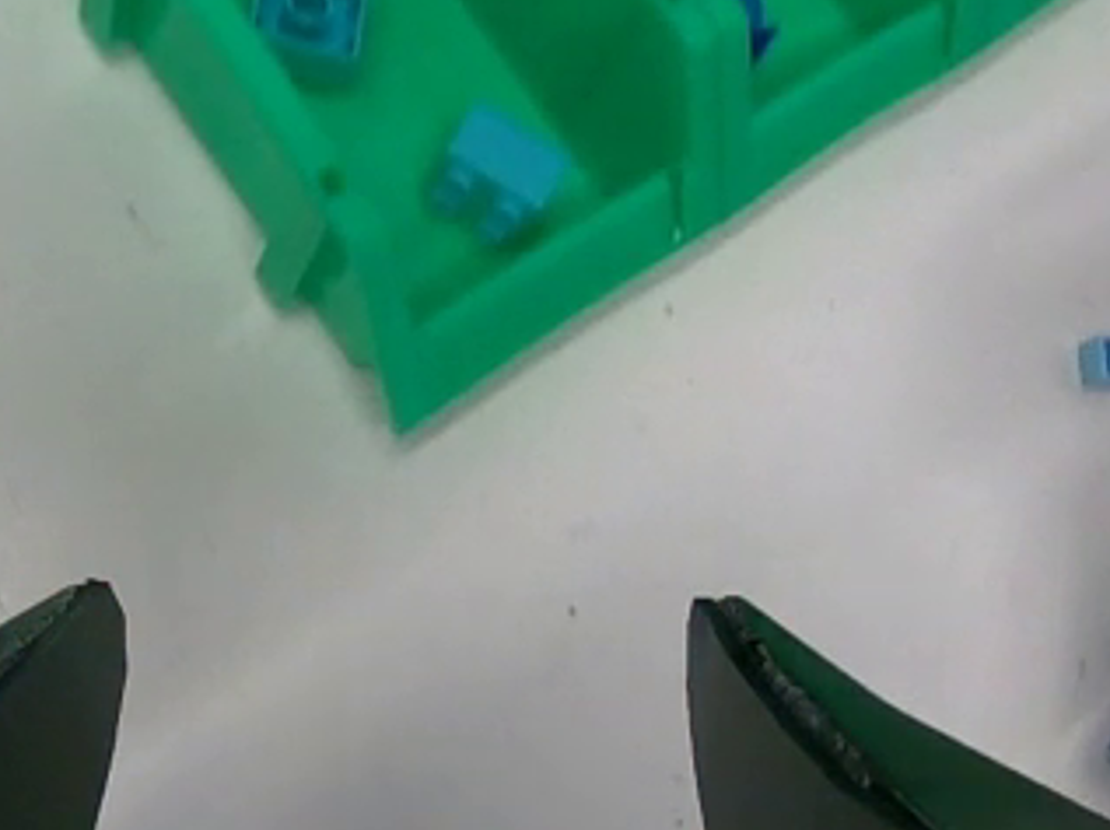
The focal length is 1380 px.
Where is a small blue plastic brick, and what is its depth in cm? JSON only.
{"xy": [502, 176], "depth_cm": 38.5}
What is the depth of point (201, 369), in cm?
38.3
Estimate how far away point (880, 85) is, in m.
0.427
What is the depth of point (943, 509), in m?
0.443
